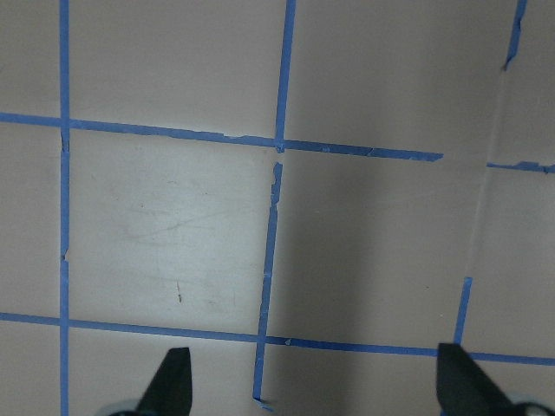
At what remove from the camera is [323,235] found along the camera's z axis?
1.535ft

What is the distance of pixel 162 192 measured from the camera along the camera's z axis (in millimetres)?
456

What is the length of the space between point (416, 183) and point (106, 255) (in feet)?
1.211

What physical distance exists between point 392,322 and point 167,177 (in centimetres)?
31.9

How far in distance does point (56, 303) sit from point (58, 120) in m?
0.216

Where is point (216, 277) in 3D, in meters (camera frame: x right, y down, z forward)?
(-0.077, 0.084, 0.476)

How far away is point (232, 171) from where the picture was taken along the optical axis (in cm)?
45.3

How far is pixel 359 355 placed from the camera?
0.497 metres

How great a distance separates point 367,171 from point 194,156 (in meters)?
0.195

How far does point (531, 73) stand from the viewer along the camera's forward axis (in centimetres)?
43.7

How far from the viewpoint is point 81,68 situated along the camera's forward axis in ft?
1.412

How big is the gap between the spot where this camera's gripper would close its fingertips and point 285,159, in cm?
31.1

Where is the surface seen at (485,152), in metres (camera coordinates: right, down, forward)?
(0.230, -0.061, 0.452)

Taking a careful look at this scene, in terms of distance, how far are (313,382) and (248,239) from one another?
202 mm

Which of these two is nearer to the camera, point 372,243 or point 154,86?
point 154,86

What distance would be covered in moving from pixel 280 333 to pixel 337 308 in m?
0.076

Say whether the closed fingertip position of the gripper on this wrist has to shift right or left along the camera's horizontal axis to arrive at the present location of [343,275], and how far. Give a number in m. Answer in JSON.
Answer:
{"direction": "right", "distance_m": 0.063}

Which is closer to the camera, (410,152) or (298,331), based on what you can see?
(410,152)

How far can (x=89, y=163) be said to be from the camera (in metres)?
0.449

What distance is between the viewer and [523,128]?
0.448 meters

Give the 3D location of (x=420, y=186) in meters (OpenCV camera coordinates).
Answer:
(0.159, -0.023, 0.459)

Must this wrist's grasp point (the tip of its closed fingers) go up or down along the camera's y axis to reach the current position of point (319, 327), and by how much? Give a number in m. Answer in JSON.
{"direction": "down", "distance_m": 0.088}

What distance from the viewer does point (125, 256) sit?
1.541 feet

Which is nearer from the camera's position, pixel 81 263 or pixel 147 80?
pixel 147 80

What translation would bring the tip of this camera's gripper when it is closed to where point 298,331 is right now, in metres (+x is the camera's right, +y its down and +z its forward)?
(0.010, 0.093, 0.330)
